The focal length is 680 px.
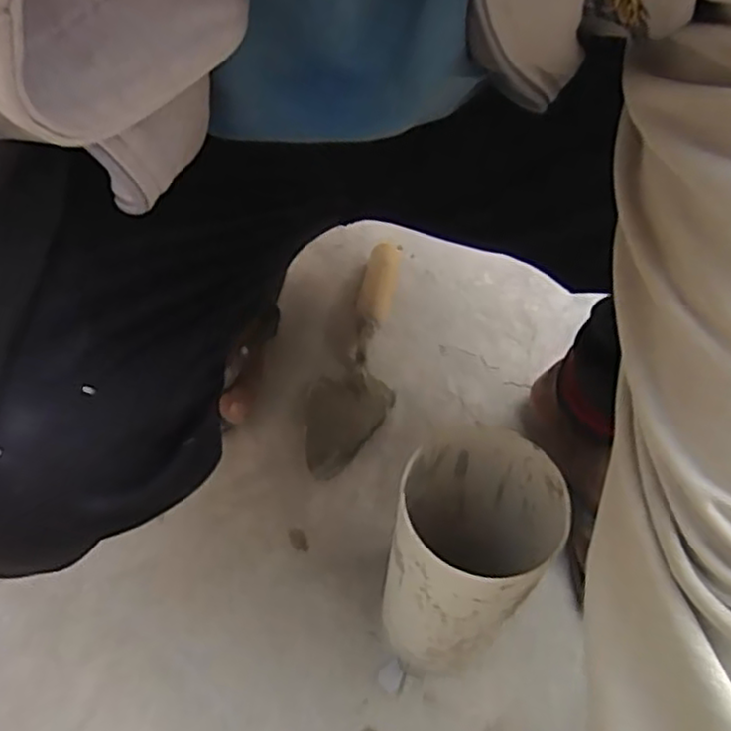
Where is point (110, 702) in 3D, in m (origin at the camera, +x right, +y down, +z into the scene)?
(-0.193, 0.255, 0.514)

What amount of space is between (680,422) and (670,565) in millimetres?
51

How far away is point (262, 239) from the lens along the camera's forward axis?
1.259ft

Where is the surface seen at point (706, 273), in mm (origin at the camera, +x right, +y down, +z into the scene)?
(95, -26, 192)

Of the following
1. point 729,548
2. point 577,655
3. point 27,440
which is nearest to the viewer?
point 729,548

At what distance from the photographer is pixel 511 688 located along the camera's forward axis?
20.42 inches

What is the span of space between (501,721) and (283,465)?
0.904 ft

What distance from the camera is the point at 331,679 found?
522 mm

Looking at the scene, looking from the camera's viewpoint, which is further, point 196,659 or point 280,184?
point 196,659

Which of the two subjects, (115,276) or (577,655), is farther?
(577,655)

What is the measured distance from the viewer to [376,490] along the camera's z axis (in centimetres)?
61.7

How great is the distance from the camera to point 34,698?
1.685 ft

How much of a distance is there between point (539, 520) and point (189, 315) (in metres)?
0.237

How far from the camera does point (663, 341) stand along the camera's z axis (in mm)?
213

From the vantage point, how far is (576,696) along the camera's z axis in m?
0.514

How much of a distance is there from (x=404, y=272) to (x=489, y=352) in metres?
0.144

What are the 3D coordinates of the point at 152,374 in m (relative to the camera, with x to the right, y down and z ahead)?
(-0.091, 0.004, 0.291)

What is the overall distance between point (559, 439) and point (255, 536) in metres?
0.278

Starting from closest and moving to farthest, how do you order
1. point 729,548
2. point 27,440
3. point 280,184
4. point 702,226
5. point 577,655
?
point 702,226
point 729,548
point 27,440
point 280,184
point 577,655

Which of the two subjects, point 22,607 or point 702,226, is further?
point 22,607

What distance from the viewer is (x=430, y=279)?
78.3 centimetres

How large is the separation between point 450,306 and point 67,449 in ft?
1.841

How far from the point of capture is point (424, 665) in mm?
503
